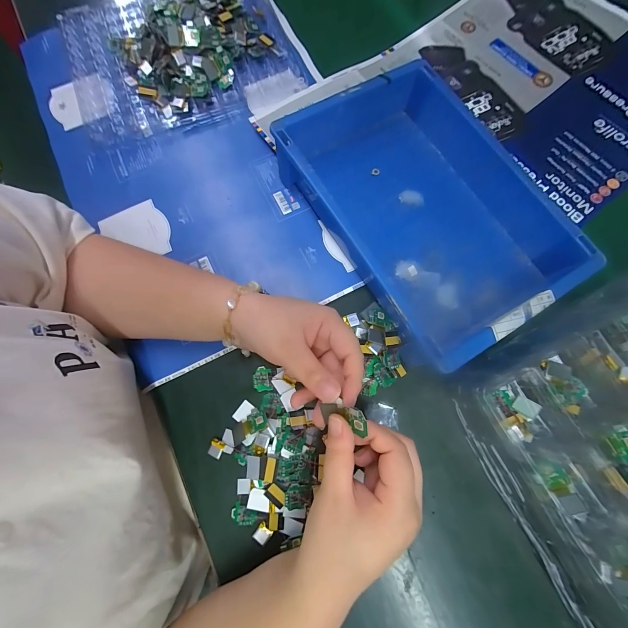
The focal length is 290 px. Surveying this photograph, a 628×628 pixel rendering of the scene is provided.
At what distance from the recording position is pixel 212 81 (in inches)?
15.45

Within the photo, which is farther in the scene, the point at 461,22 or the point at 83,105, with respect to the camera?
the point at 461,22

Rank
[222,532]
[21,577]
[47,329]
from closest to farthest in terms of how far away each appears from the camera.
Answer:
[21,577] → [47,329] → [222,532]

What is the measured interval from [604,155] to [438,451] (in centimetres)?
45.7

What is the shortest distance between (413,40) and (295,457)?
24.46 inches

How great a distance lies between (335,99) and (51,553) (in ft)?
1.436

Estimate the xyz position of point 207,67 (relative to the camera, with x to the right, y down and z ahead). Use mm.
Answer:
(-141, -325, 384)

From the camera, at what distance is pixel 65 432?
18.0 cm

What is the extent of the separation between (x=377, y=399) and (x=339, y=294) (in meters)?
0.121

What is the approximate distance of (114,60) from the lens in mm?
403

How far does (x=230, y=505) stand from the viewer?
28.4 centimetres

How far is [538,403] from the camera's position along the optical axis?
265 millimetres

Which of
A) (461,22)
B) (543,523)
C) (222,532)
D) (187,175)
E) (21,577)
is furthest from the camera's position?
(461,22)

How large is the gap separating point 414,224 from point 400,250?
1.65 inches

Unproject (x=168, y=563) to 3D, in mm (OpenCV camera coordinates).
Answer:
(-120, 206, 240)

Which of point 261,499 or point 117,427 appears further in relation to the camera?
point 261,499

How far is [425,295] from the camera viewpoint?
315mm

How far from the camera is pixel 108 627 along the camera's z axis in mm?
177

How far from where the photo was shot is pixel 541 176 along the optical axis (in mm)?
388

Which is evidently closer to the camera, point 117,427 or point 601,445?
point 117,427

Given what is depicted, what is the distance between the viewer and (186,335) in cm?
28.5

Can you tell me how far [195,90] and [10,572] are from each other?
48.2 centimetres

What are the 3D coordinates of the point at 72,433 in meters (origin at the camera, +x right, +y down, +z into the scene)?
(-0.152, 0.075, 0.183)
